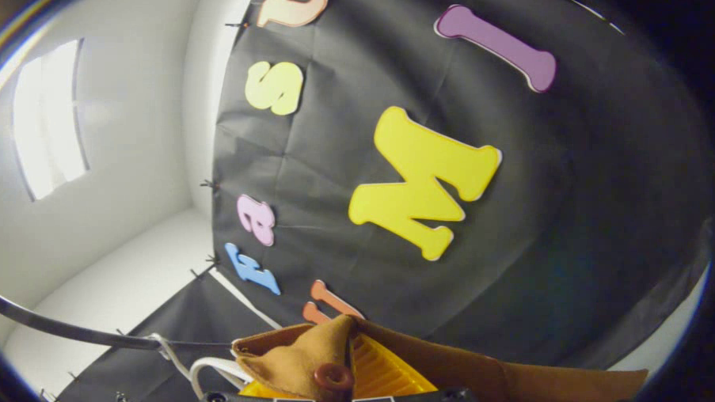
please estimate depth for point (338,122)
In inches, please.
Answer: 25.3 inches
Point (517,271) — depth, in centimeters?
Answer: 49.3 centimeters
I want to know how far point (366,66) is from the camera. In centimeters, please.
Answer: 54.1 centimeters
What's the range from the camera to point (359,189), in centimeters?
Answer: 64.8 centimeters
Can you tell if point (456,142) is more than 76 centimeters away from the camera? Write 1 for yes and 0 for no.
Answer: 0
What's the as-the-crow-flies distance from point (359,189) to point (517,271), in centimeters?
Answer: 46.0 centimeters
